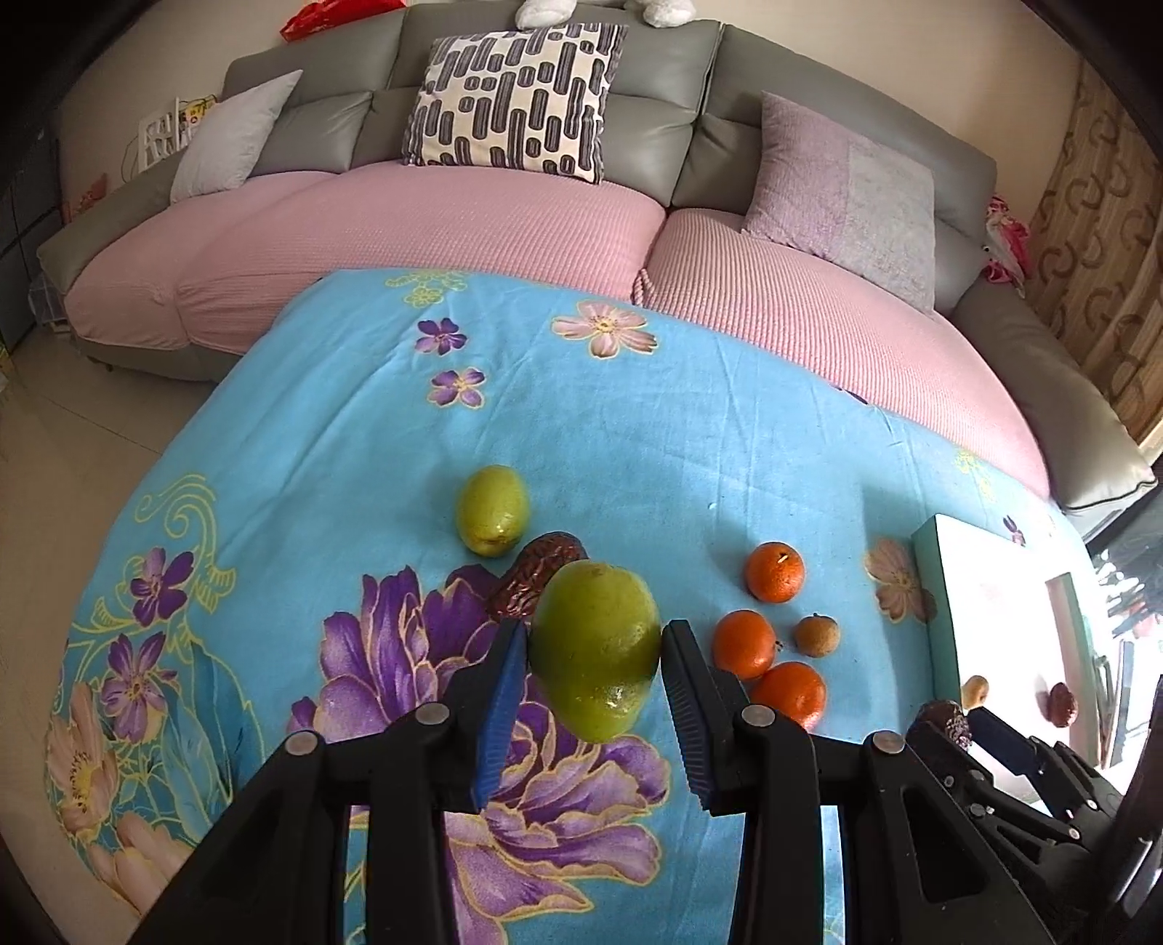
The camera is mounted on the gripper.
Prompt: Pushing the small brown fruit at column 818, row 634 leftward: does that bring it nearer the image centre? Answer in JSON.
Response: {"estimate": "yes"}

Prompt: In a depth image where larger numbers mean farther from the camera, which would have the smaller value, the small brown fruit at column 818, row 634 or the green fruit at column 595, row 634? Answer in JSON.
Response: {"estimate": "the green fruit"}

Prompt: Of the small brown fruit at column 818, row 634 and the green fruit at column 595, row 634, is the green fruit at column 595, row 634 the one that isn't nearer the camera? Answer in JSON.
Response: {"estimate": "no"}

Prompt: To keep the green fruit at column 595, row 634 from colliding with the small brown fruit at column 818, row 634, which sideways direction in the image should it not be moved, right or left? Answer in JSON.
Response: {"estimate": "right"}

